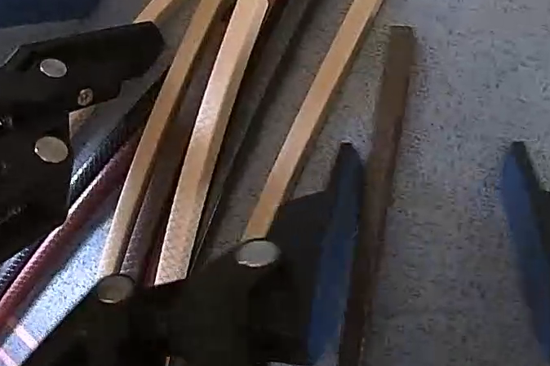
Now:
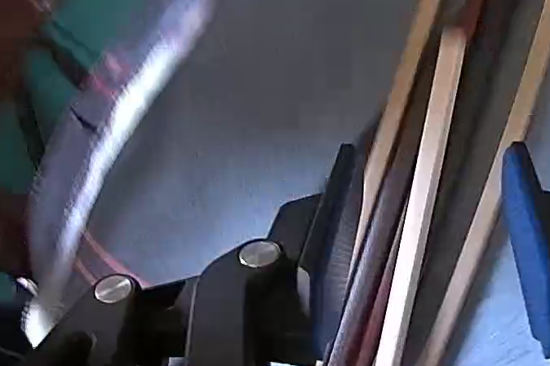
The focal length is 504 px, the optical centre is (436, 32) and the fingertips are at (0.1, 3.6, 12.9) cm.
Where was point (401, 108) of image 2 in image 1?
[187, 67]
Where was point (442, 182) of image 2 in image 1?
[224, 155]
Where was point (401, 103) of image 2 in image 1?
[189, 59]
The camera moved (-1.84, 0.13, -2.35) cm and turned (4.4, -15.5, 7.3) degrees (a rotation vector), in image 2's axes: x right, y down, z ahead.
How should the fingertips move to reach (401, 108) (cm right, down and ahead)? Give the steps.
In image 1: (187, 67)
Lens distortion: too large to triangulate
Estimated depth ≈ 16.8 cm
Right of the camera = (x − centre x) × depth / focal length = (401 − 436) × 16.8 / 504 = -1.2 cm
Down from the camera = (y − centre y) × depth / focal length = (108 − 32) × 16.8 / 504 = 2.5 cm
Offset = (right, down, depth) − fingertips = (-1.2, 2.5, 16.8) − (0.1, 3.6, 12.9) = (-1.3, -1.1, 3.9) cm
If I closed now, would that point be between the fingertips? no
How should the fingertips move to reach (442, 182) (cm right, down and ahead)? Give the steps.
In image 1: (224, 155)
Lens distortion: too large to triangulate
Estimated depth ≈ 15.8 cm
Right of the camera ≈ 0.2 cm
Down from the camera ≈ 4.9 cm
Offset = (right, down, depth) − fingertips = (0.2, 4.9, 15.8) − (0.1, 3.6, 12.9) = (0.1, 1.3, 2.9) cm
If I closed now, would that point be between the fingertips? no
